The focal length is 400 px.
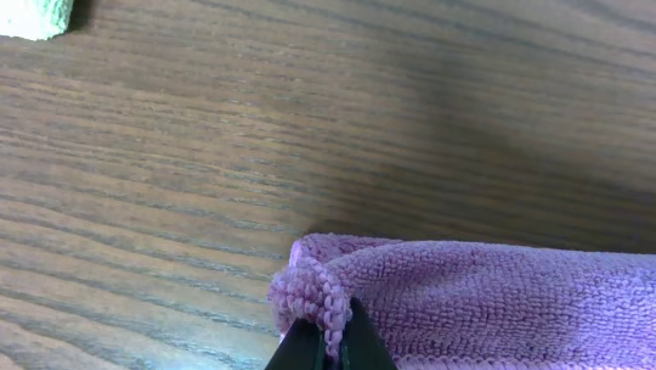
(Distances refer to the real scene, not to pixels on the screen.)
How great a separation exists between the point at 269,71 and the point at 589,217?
17.2cm

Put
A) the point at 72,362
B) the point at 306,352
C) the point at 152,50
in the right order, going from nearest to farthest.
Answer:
the point at 306,352 → the point at 72,362 → the point at 152,50

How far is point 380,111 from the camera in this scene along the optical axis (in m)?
0.197

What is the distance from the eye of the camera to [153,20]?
0.677 ft

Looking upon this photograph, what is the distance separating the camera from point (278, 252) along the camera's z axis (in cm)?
18.0

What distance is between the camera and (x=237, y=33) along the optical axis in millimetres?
205

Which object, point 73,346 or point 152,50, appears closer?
point 73,346

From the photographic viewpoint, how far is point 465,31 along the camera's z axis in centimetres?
20.8

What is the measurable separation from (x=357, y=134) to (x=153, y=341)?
0.429 feet

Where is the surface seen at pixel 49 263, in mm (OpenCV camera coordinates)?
(-125, 35, 177)

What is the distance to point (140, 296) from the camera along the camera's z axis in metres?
0.175

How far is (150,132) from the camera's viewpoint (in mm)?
192

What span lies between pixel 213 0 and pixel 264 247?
13.5cm

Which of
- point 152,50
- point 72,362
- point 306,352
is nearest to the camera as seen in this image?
point 306,352

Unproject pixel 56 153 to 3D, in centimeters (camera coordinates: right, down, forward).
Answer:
(-13.1, -1.5, 18.9)

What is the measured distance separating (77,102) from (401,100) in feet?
0.531

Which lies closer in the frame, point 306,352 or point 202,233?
point 306,352

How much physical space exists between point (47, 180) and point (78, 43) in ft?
0.241

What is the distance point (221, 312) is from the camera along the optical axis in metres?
0.174

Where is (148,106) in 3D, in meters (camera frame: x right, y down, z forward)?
(-0.089, -0.039, 0.195)

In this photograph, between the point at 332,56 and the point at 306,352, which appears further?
the point at 332,56

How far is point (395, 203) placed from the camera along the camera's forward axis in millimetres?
186

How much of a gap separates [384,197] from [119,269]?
0.409 ft
